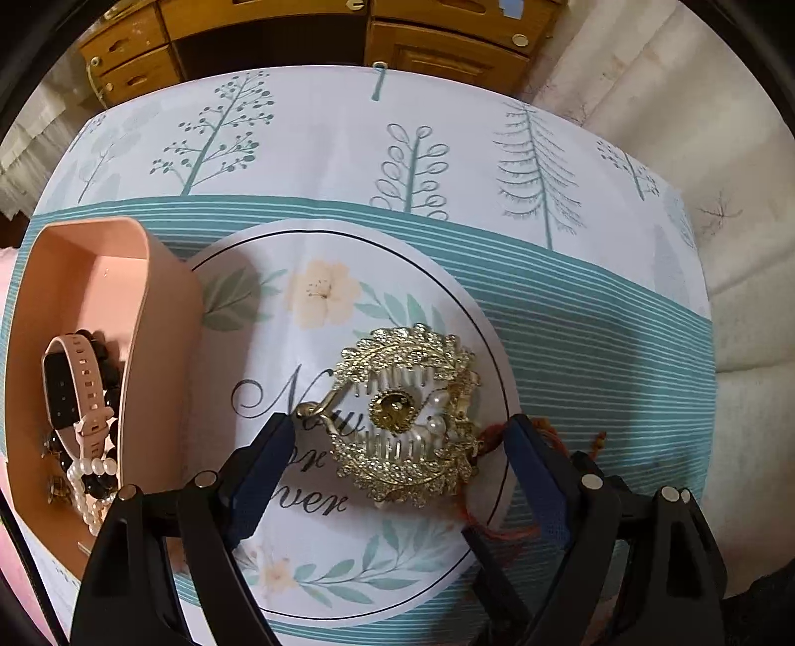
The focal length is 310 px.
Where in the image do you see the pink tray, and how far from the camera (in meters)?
(165, 298), 0.089 m
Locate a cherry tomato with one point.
I don't see a cherry tomato.
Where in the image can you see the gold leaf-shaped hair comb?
(406, 475)
